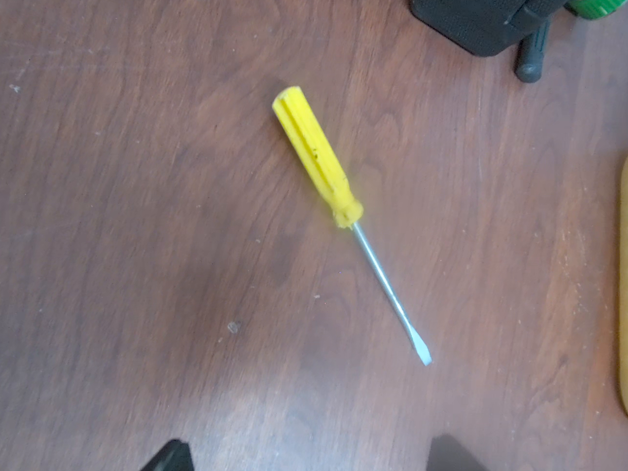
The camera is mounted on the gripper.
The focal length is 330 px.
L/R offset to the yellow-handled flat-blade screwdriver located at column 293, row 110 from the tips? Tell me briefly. 1.0 cm to the left.
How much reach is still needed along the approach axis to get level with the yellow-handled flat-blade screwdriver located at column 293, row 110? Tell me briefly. Still 11.0 cm.
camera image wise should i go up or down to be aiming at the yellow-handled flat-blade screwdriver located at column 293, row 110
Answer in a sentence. I'd say up.
